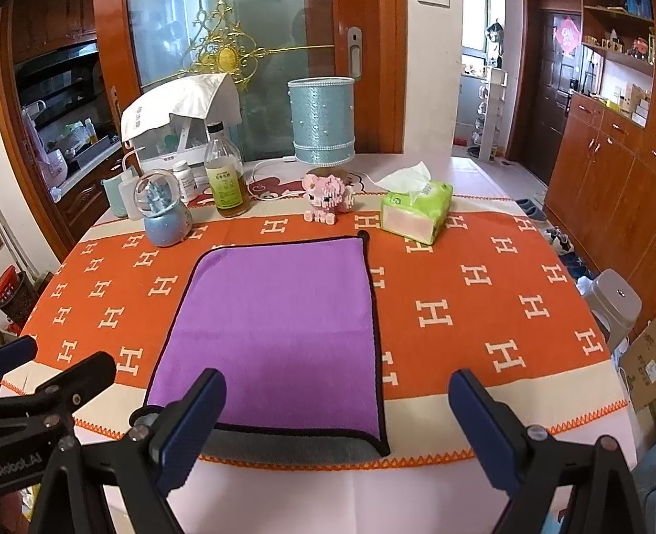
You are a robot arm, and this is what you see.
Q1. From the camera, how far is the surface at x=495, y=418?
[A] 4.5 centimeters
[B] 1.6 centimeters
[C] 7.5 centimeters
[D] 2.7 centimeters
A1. [C]

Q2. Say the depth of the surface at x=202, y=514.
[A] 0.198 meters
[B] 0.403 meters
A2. [A]

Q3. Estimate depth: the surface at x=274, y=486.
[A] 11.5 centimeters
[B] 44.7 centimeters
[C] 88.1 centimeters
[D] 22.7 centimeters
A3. [D]

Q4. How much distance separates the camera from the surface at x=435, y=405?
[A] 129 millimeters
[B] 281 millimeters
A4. [B]

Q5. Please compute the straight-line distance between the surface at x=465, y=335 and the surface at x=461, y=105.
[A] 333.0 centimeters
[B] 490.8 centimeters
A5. [A]

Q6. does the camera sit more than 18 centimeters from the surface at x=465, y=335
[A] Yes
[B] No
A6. [A]

